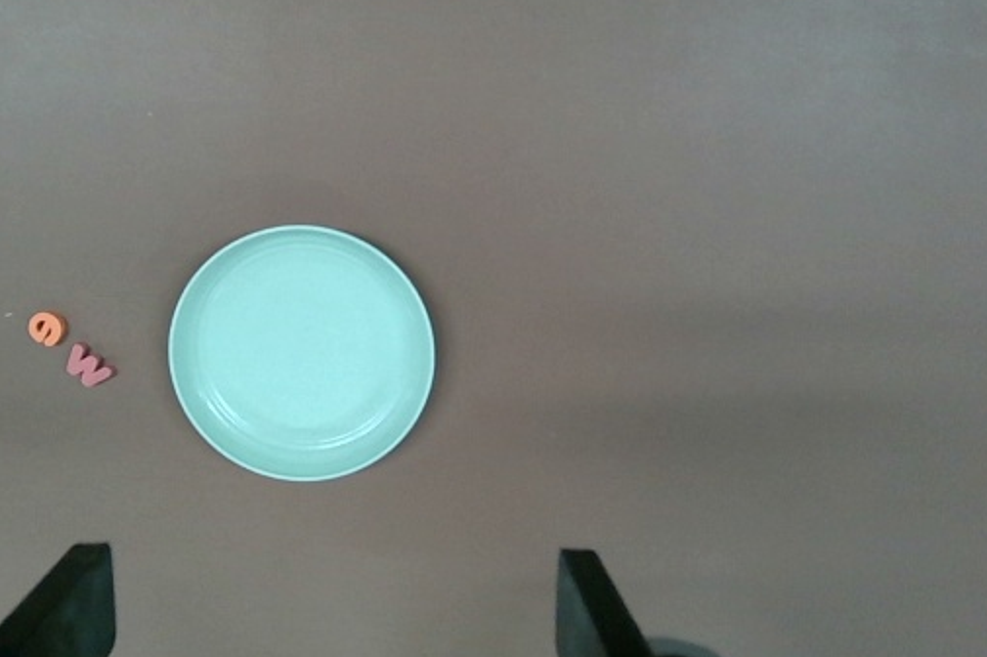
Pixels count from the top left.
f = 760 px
Compute the depth of the empty green plate at (303, 352) in camera coordinates.
A: 5.12m
B: 2.48m
C: 1.20m
D: 0.58m
D: 0.58m
Is the empty green plate at (303, 352)'s width bigger than 0.4m?
A: No
B: Yes
A: No
